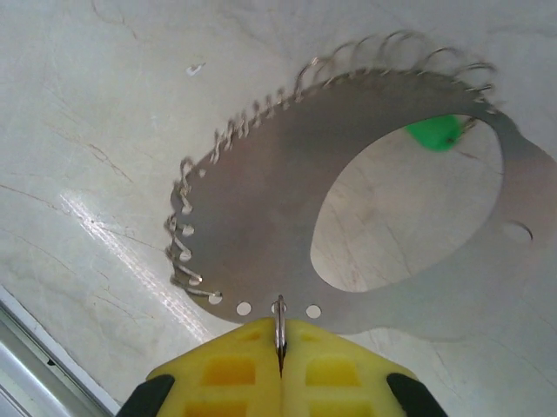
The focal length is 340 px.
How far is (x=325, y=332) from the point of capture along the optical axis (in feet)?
0.263

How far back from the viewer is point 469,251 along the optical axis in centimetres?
18.7

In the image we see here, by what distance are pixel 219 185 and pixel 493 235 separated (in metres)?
0.153

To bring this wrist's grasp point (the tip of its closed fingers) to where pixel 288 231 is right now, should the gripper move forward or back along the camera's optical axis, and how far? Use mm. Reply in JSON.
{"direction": "forward", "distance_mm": 94}

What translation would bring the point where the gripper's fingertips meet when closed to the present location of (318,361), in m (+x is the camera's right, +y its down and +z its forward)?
(0.007, -0.004, -0.023)

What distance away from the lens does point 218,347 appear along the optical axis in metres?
0.074

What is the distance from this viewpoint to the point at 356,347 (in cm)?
7.4

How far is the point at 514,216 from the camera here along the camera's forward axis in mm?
187

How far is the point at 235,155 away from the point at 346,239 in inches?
3.02

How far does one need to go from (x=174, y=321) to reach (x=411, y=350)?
0.430 ft

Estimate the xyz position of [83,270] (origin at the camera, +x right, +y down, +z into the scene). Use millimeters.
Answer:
(-107, 34, 190)

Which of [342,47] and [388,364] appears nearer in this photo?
[388,364]

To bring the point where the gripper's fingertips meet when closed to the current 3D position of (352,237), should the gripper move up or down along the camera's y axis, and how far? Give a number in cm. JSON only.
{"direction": "up", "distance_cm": 2.0}

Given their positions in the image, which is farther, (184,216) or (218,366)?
(184,216)

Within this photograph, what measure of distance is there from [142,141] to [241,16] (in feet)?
0.295

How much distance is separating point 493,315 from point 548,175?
8.3cm

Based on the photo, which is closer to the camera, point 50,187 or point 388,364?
point 388,364

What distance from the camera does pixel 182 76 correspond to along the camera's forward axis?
0.191 metres

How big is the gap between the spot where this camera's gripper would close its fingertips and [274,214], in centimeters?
9.9

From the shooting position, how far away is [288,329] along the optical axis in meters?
0.082

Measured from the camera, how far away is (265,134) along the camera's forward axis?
18.7 cm

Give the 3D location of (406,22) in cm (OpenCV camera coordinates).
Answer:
(7.4, -10.5, 19.0)

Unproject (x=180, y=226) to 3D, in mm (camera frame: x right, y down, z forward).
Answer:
(-51, 9, 187)

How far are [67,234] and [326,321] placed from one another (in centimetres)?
15.2

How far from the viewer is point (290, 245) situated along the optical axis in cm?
18.6
